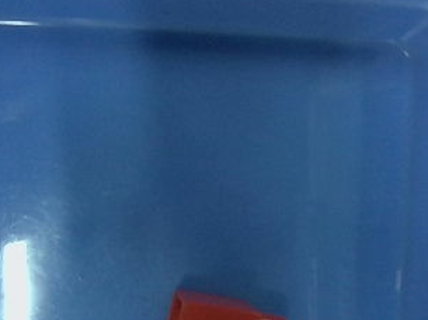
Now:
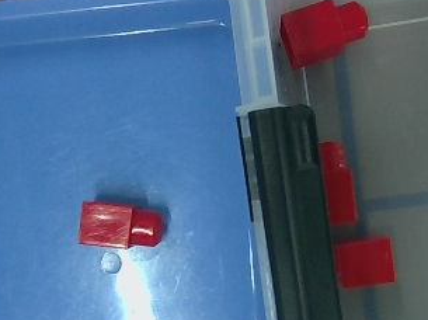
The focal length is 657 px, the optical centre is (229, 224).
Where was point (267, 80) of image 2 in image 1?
out of view
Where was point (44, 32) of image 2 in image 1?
[132, 15]
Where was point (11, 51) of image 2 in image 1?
[69, 36]
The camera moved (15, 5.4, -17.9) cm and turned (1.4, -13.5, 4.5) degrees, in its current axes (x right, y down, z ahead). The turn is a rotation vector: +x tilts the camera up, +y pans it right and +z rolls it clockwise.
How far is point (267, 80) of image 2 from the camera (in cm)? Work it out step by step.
Same point in image 1: out of view, so can't triangulate
Depth by eye: about 30.2 cm
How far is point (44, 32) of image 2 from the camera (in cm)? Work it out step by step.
Same point in image 1: (132, 15)
Lens distortion: small
Without the rotation = (132, 15) rotated by (-1.4, 13.5, -4.5) degrees = (272, 37)
Shift in x = 272 - 44 = 228 px
Pixels from centre = 272 - 229 = 43 px
Depth = (focal length * move right - pixels from centre * move ahead) / shift = (657 * 15 - 43 * (-17.9)) / 228 = (9855 - (-769.7)) / 228 = 10624.7 / 228 = 46.6 cm
